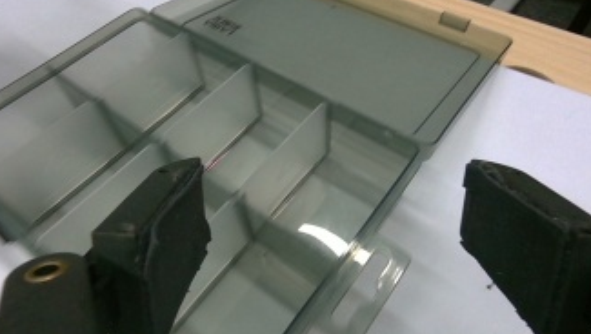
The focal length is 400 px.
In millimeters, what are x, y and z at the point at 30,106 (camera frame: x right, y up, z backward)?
(-147, 34, -219)

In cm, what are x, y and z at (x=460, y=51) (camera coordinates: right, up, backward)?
(11.1, 7.7, -26.1)

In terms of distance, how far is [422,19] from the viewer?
27.8cm

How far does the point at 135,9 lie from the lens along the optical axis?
24.3 cm

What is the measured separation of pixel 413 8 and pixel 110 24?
205mm

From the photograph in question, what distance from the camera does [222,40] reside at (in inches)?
10.62

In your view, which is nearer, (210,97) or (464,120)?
(210,97)

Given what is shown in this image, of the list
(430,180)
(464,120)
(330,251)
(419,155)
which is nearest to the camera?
(419,155)

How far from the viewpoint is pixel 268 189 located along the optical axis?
0.180 meters

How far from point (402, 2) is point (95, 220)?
0.820ft

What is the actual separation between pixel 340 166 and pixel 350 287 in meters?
0.081

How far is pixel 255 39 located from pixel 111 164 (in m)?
0.128

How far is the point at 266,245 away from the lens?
0.186 m

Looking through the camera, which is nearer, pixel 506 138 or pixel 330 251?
pixel 330 251

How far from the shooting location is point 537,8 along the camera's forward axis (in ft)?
4.352

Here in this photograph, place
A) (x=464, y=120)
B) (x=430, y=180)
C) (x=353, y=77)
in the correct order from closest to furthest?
(x=430, y=180) → (x=464, y=120) → (x=353, y=77)

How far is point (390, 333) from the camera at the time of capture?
0.166 meters

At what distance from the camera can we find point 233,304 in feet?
0.575

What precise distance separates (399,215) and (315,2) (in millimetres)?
189

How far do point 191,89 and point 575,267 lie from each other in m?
0.226

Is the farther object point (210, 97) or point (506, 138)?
point (506, 138)

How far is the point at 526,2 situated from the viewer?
1347 millimetres

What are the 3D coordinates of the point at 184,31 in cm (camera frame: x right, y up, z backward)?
(-6.3, 7.7, -22.4)
